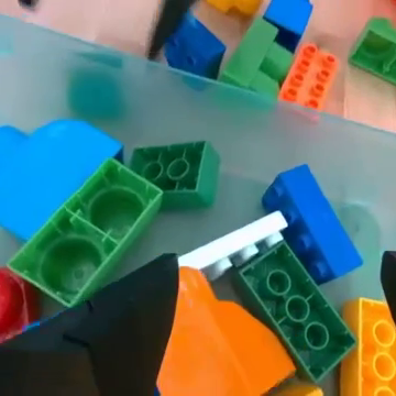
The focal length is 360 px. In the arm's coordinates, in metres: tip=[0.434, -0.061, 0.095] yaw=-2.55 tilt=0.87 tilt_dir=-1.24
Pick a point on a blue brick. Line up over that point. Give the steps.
Blue brick: pixel (314, 225)
Going straight down, the gripper lands at: (229, 303)
Offset right in the picture: about 0.046 m
Offset up in the picture: about 0.044 m
Picture right, in the arm's axes = (cos(yaw), sin(yaw)) = (cos(-2.55), sin(-2.55)) = (-0.830, -0.558)
Picture up, in the arm's axes = (-sin(yaw), cos(yaw)) = (0.558, -0.830)
Move = offset right * picture right + offset up * picture up = 0.046 * (-0.830, -0.558) + 0.044 * (0.558, -0.830) = (-0.014, -0.062) m
New position = tip + move = (0.434, -0.061) + (-0.014, -0.062) = (0.420, -0.123) m
Length of the move = sqrt((-0.014)^2 + (-0.062)^2) = 0.064 m
Lined up already (within 0.02 m)? 0.064 >= 0.02, so no
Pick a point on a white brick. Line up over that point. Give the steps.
White brick: pixel (233, 244)
Going straight down, the gripper lands at: (229, 303)
Offset right in the picture: about 0.003 m
Offset up in the picture: about 0.029 m
Picture right, in the arm's axes = (cos(yaw), sin(yaw)) = (cos(-2.55), sin(-2.55)) = (-0.830, -0.558)
Picture up, in the arm's axes = (-sin(yaw), cos(yaw)) = (0.558, -0.830)
Move = offset right * picture right + offset up * picture up = 0.003 * (-0.830, -0.558) + 0.029 * (0.558, -0.830) = (0.014, -0.026) m
New position = tip + move = (0.434, -0.061) + (0.014, -0.026) = (0.448, -0.087) m
Length of the move = sqrt(0.014^2 + (-0.026)^2) = 0.030 m
Lined up already (within 0.02 m)? 0.030 >= 0.02, so no
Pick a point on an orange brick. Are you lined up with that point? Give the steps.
Orange brick: pixel (215, 347)
Going straight down, the gripper lands at: (229, 303)
Offset right in the picture: about -0.006 m
Offset up in the picture: about -0.019 m
Picture right, in the arm's axes = (cos(yaw), sin(yaw)) = (cos(-2.55), sin(-2.55)) = (-0.830, -0.558)
Picture up, in the arm's axes = (-sin(yaw), cos(yaw)) = (0.558, -0.830)
Move = offset right * picture right + offset up * picture up = -0.006 * (-0.830, -0.558) + (-0.019) * (0.558, -0.830) = (-0.006, 0.019) m
New position = tip + move = (0.434, -0.061) + (-0.006, 0.019) = (0.428, -0.042) m
Length of the move = sqrt((-0.006)^2 + 0.019^2) = 0.01992 m
Lined up (within 0.02 m)? 0.01992 < 0.02, so yes
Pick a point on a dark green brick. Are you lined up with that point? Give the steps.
Dark green brick: pixel (292, 310)
Going straight down, the gripper lands at: (229, 303)
Offset right in the picture: about 0.039 m
Offset up in the picture: about 0.002 m
Picture right, in the arm's axes = (cos(yaw), sin(yaw)) = (cos(-2.55), sin(-2.55)) = (-0.830, -0.558)
Picture up, in the arm's axes = (-sin(yaw), cos(yaw)) = (0.558, -0.830)
Move = offset right * picture right + offset up * picture up = 0.039 * (-0.830, -0.558) + 0.002 * (0.558, -0.830) = (-0.031, -0.023) m
New position = tip + move = (0.434, -0.061) + (-0.031, -0.023) = (0.403, -0.084) m
Length of the move = sqrt((-0.031)^2 + (-0.023)^2) = 0.039 m
Lined up (within 0.02 m)? 0.039 >= 0.02, so no
